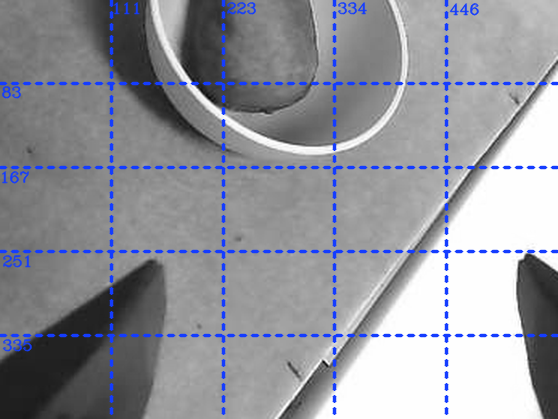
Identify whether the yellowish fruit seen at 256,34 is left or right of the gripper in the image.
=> left
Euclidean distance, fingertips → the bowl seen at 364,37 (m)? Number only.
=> 0.244
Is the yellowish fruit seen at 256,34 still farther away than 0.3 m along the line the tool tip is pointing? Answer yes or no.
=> No.
